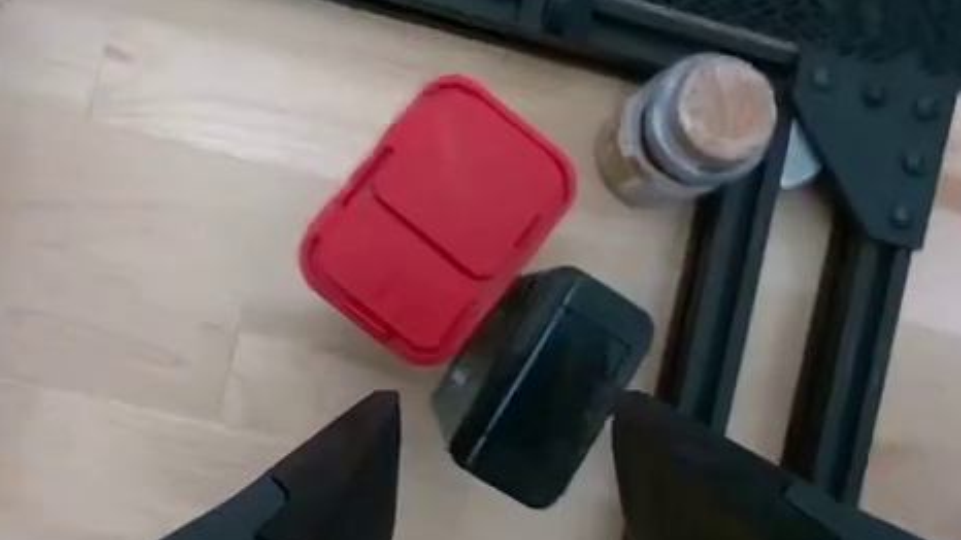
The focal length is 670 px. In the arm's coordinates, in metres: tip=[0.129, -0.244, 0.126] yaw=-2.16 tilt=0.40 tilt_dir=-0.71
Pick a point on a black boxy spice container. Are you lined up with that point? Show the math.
Black boxy spice container: at (547, 361)
Spot straight below the gripper: (472, 382)
Offset right in the image: about 0.018 m
Offset up in the image: about 0.006 m
Image right, in the arm's axes = (cos(yaw), sin(yaw)) = (cos(-2.16), sin(-2.16)) = (-0.556, -0.831)
Image up, in the arm's axes = (-sin(yaw), cos(yaw)) = (0.831, -0.556)
Move = offset right * image right + offset up * image up = 0.018 * (-0.556, -0.831) + 0.006 * (0.831, -0.556) = (-0.005, -0.018) m
Target = tip + move = (0.129, -0.244) + (-0.005, -0.018) = (0.124, -0.262) m
Length of the move = sqrt((-0.005)^2 + (-0.018)^2) = 0.019 m
Lined up (within 0.02 m)? 0.019 < 0.02, so yes
